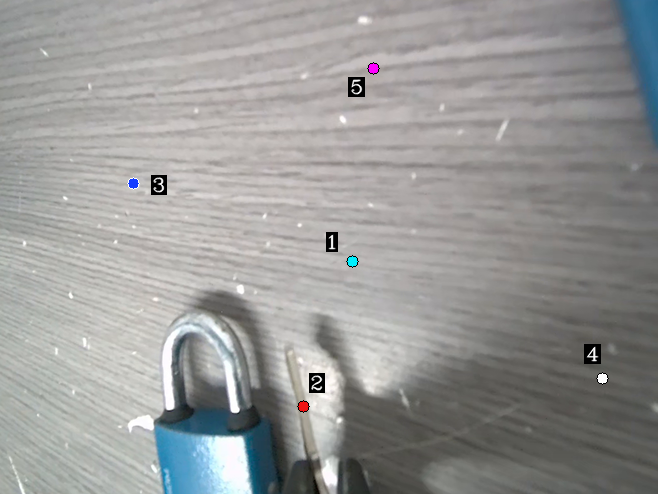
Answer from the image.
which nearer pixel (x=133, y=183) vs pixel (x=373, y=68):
Pixel (x=373, y=68).
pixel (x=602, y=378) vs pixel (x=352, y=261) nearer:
Pixel (x=602, y=378).
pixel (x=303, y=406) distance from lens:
4.1 in.
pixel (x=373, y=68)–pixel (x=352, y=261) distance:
1.6 in.
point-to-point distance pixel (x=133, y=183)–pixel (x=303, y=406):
3.3 in.
